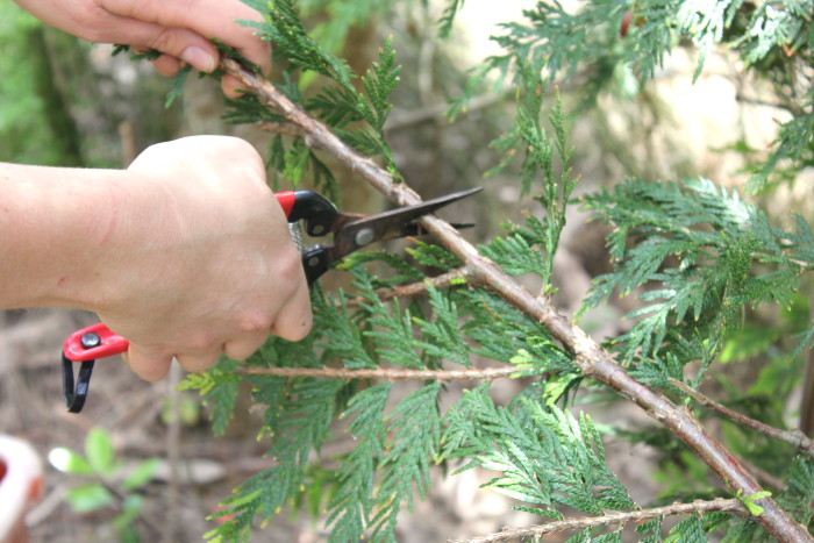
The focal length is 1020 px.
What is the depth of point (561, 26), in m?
0.435
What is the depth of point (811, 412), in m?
0.483
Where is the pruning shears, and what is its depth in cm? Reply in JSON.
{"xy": [313, 264], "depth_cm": 41.4}
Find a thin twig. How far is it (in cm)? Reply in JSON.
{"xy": [381, 373], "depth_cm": 39.8}
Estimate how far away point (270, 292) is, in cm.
38.0
